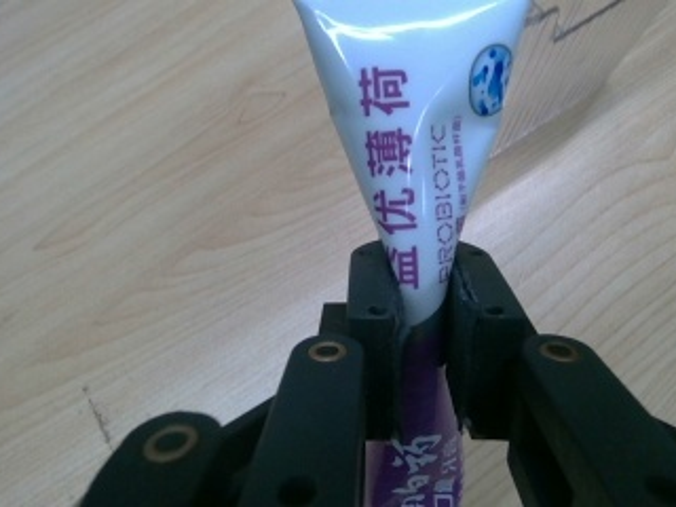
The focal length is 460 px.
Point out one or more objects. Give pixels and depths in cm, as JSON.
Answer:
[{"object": "tube", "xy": [419, 159], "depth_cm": 7.6}]

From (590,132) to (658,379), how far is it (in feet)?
0.423

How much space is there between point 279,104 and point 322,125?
0.028 meters

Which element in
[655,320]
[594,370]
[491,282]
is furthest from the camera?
[655,320]

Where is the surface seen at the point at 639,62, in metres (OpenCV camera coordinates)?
(0.169, -0.108, 0.244)

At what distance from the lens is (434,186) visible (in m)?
0.079

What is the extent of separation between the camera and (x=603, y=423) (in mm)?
55

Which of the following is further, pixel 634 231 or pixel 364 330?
pixel 634 231

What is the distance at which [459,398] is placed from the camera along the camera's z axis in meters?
0.085

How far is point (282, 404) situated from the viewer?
6.2cm

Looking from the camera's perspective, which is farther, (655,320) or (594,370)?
(655,320)

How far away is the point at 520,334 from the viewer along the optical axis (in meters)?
0.076

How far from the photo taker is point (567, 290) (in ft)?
0.703

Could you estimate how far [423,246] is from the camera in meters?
0.083

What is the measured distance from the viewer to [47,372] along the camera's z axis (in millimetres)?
231

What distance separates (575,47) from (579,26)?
0.015 meters

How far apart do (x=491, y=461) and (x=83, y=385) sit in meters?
0.193

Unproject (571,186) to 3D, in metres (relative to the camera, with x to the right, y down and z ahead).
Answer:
(0.121, -0.034, 0.229)
